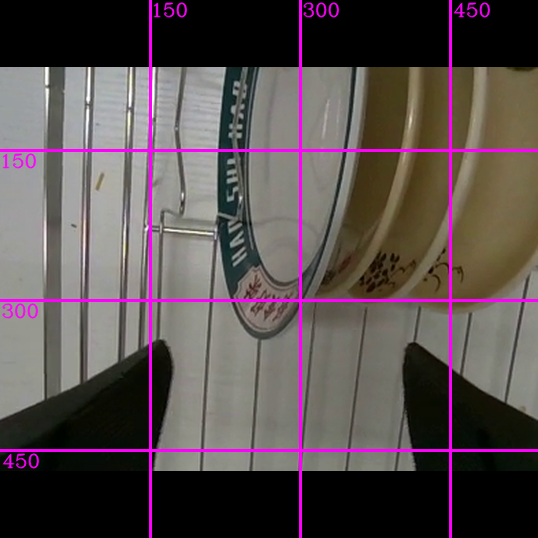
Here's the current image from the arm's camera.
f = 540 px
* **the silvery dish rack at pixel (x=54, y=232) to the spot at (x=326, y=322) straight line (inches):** 7
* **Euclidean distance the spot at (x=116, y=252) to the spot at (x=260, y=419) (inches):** 6
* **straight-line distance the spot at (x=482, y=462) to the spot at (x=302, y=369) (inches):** 11
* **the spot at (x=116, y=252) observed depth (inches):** 14
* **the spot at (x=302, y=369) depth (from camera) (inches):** 13
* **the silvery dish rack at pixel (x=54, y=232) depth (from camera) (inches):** 14
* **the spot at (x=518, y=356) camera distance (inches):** 13
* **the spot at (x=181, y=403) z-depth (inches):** 14
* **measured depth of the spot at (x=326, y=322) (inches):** 13
